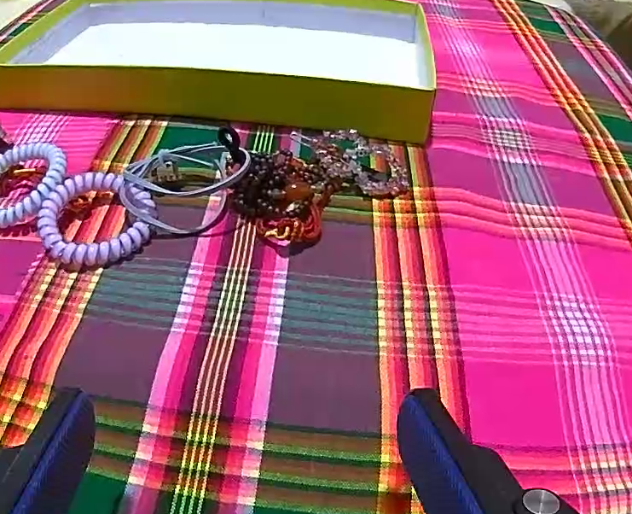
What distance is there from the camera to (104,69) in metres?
0.266

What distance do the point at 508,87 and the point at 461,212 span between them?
0.511 feet

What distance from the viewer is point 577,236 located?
241mm

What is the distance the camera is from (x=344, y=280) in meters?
0.212

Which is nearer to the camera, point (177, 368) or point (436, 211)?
point (177, 368)

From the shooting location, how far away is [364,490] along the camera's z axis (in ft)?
0.491

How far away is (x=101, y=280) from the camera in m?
0.201

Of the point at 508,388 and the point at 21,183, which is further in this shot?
the point at 21,183

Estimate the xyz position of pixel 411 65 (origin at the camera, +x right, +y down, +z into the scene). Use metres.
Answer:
(0.070, -0.134, 0.352)

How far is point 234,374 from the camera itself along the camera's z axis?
0.575 ft

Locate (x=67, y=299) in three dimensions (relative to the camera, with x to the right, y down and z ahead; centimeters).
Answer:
(-9.8, 1.7, 19.2)

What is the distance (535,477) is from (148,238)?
0.179 m

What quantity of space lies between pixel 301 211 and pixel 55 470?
0.164 m

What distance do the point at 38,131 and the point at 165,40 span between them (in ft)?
0.445

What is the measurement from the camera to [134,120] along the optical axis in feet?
0.935

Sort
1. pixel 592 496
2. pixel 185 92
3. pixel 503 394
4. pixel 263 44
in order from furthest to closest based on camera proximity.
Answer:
pixel 263 44, pixel 185 92, pixel 503 394, pixel 592 496

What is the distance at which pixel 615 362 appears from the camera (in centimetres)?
18.9

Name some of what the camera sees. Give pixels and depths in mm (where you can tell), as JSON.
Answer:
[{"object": "plaid-covered table", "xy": [502, 289], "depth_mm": 213}, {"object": "empty yellow-green box", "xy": [212, 90], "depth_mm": 271}, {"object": "grey cord", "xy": [176, 186]}]
